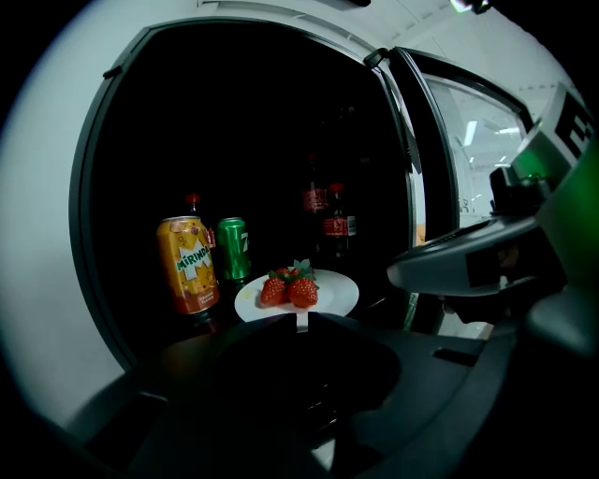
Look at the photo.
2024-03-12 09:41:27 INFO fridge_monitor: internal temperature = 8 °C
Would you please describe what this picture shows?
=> A wide-angle view looks into a dark open cabinet or fridge holding drink cans, bottles with red caps and a plate of strawberries, with gripper parts in the foreground.
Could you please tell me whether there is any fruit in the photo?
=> Yes, there is.
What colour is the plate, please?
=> The plate is white.
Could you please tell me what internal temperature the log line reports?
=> The log line reports an internal temperature of 8 °C.
I'd like the distance from the camera to the orange Mirinda can at (188, 266). (in centimetres) Say it as you would aloud.
=> Twelve centimetres
